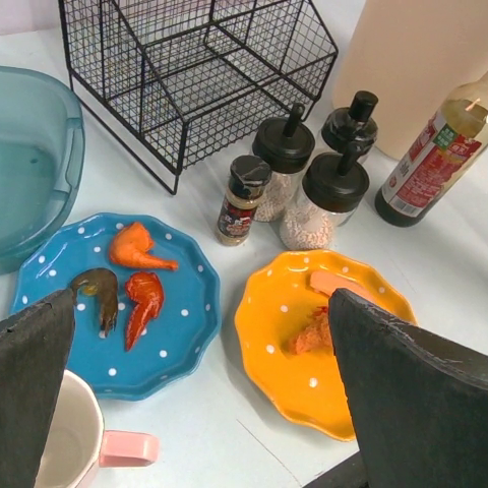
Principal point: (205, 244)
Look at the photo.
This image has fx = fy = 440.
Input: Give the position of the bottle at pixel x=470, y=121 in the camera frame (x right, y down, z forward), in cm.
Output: (25.9, -12.0, 42.4)
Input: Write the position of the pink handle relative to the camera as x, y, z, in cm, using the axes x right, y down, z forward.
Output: (-4.9, 13.1, 28.0)
